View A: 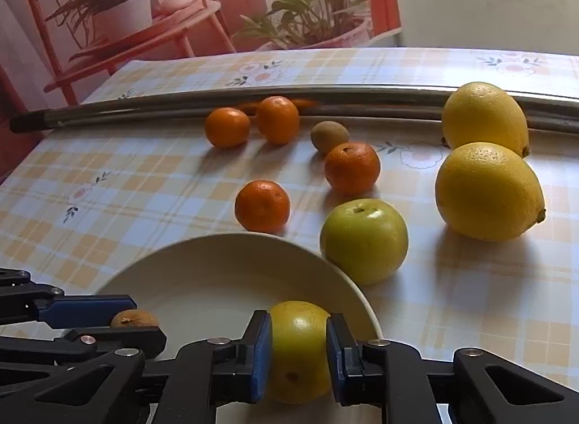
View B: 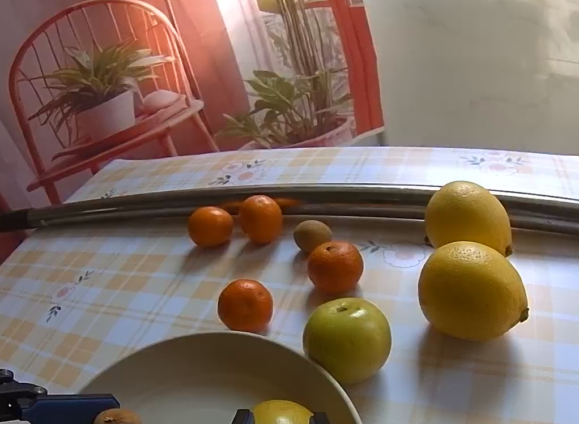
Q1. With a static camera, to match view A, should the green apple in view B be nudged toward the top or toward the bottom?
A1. toward the top

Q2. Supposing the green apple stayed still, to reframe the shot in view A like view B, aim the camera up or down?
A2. up

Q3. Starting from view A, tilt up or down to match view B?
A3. up

